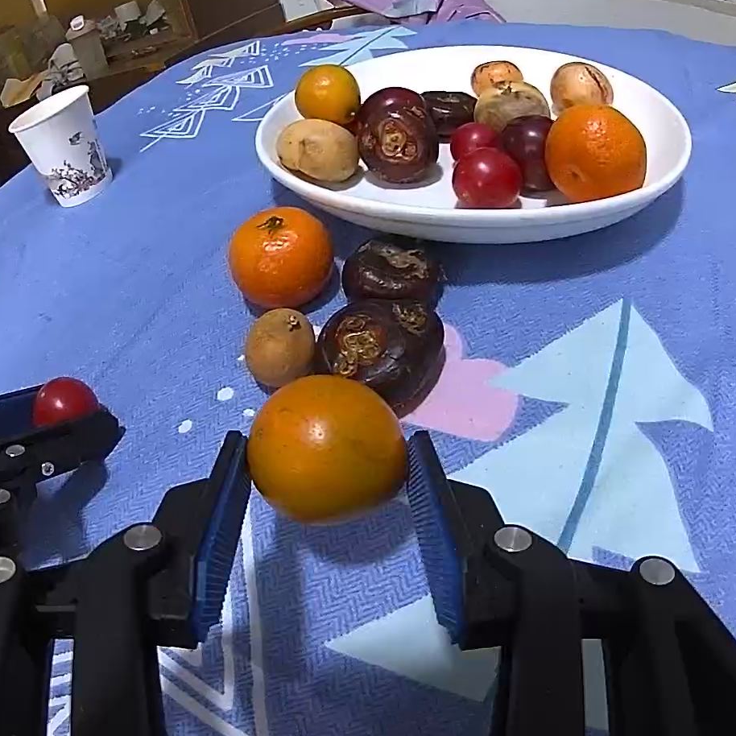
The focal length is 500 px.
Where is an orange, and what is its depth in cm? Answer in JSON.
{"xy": [324, 448], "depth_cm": 10.3}
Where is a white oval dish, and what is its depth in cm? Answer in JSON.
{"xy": [423, 212], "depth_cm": 18.3}
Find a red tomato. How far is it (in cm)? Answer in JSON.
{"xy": [485, 179], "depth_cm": 20.6}
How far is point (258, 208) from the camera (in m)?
0.283
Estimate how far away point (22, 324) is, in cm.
25.8
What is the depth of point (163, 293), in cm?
24.6
